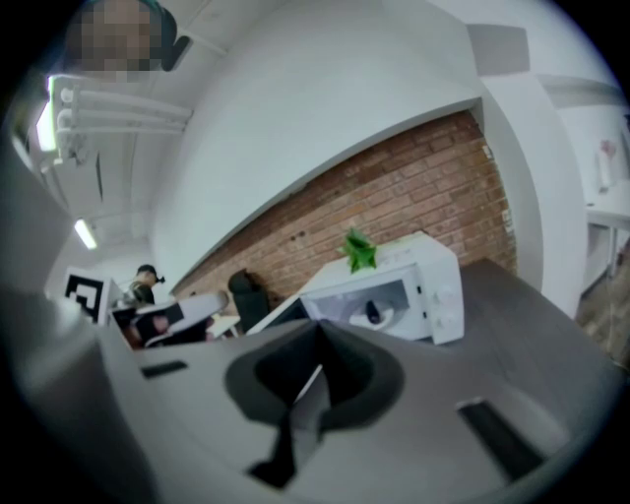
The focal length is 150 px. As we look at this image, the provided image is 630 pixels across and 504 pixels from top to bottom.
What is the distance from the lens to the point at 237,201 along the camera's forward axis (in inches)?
32.10

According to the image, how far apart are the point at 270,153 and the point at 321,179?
296 millimetres

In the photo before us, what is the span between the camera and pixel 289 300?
1.395 ft

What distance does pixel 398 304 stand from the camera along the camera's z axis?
1.585ft

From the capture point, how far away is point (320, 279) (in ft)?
1.657

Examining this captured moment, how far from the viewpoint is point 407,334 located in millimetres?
352

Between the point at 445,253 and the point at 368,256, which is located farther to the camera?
the point at 368,256

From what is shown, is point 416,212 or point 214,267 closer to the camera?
point 416,212

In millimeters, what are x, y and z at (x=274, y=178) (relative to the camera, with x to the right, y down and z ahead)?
(-220, -354, 675)

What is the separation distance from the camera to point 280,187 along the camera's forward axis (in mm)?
673

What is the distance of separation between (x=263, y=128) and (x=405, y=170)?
2.439 feet

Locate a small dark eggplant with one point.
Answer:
[375, 312]

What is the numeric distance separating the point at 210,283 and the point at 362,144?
1.972m

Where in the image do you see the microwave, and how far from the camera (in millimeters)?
[438, 285], 263 millimeters

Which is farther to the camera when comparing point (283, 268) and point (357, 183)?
point (283, 268)

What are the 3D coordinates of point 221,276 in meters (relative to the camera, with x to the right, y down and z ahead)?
(-0.991, 0.266, 1.351)

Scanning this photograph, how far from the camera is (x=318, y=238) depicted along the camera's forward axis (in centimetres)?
80.9

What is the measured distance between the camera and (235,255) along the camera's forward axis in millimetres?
1156

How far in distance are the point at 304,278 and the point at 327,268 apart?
13.35 inches
